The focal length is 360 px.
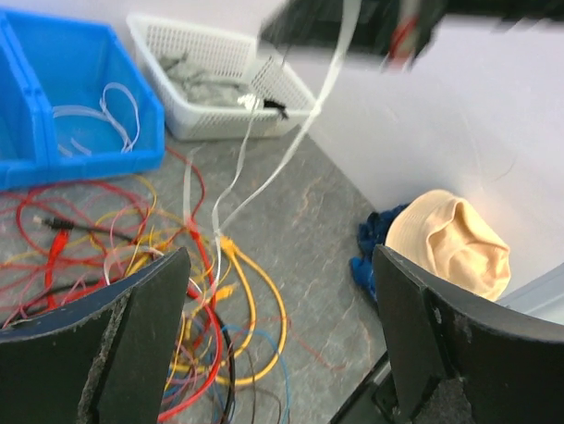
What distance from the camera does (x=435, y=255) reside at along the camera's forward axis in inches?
24.24

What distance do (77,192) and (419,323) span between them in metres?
0.510

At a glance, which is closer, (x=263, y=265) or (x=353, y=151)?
(x=263, y=265)

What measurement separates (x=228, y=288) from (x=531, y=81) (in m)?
0.623

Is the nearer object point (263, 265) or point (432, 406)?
point (432, 406)

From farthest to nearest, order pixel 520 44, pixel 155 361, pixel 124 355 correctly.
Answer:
1. pixel 520 44
2. pixel 155 361
3. pixel 124 355

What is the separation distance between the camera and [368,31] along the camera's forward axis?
0.651 ft

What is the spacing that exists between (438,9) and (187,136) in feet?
1.765

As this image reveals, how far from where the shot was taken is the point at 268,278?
0.556 metres

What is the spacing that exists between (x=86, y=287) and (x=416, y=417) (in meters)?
0.407

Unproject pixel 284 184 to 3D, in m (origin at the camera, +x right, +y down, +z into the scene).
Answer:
(0.005, -0.055, 0.727)

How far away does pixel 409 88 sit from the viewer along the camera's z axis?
76.0 cm

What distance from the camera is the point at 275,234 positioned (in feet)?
2.060

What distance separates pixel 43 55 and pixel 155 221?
311mm

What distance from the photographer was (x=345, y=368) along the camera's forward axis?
52.4 cm

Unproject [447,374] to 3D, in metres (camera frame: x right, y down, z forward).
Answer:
(0.037, 0.037, 0.081)

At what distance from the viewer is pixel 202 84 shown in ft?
2.226

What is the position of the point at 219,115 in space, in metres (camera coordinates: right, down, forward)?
(-0.104, -0.162, 0.605)

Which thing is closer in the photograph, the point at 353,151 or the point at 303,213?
the point at 303,213

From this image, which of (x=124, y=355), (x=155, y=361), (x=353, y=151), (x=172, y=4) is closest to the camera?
(x=124, y=355)

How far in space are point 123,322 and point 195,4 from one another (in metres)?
0.787

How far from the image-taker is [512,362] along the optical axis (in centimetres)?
5.8

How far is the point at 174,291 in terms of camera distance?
0.421ft
